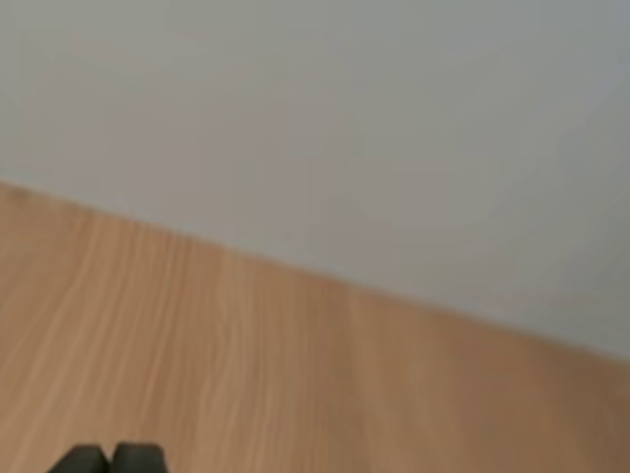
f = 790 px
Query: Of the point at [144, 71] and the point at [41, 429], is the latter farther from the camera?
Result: nope
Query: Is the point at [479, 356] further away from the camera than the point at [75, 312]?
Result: yep
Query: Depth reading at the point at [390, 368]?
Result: about 44.0cm
